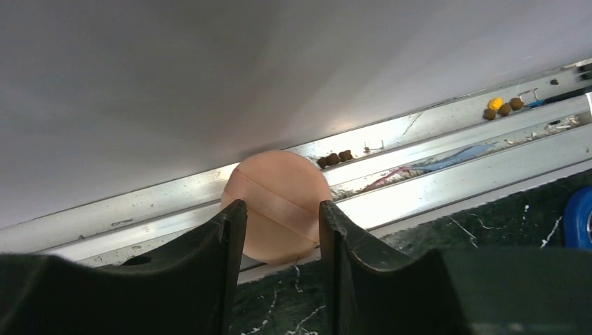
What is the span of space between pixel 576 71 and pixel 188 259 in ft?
0.96

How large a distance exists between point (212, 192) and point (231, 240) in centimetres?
8.1

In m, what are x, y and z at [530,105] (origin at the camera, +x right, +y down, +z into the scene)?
(0.168, -0.047, 0.214)

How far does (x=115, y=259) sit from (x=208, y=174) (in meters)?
0.07

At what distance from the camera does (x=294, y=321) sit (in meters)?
0.15

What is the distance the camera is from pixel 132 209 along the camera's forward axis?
18.4cm

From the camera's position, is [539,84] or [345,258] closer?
[345,258]

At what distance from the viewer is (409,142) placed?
0.21m

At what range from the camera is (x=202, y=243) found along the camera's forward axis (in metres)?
0.09

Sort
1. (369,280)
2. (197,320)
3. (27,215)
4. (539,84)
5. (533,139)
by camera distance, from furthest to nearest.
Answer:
(539,84), (533,139), (27,215), (197,320), (369,280)

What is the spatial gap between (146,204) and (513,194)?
0.21 metres

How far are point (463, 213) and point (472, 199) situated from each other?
23mm

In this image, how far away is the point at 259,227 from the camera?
14.9 centimetres

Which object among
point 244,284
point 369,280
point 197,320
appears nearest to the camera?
point 369,280

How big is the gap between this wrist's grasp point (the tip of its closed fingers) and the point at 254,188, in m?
0.02

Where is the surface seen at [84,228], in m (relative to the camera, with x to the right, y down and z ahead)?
(-0.128, 0.035, 0.181)

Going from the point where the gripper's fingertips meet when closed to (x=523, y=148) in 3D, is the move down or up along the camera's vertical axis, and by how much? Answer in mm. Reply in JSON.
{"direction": "up", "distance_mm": 31}

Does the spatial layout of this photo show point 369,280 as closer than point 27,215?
Yes

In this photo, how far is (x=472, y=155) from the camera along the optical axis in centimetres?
18.4

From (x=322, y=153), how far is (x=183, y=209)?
0.310 ft

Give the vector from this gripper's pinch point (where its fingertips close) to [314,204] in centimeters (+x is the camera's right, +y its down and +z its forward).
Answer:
(1.7, 0.0, 0.3)

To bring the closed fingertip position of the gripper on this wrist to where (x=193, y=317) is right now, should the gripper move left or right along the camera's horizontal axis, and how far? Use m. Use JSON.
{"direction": "left", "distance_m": 0.017}

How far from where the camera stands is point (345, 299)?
0.07 meters

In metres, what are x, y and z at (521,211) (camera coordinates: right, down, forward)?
(0.123, 0.023, 0.164)

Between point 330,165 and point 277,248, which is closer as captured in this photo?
point 277,248

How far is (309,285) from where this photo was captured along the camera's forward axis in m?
0.15

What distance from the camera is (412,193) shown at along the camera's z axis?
0.576 feet
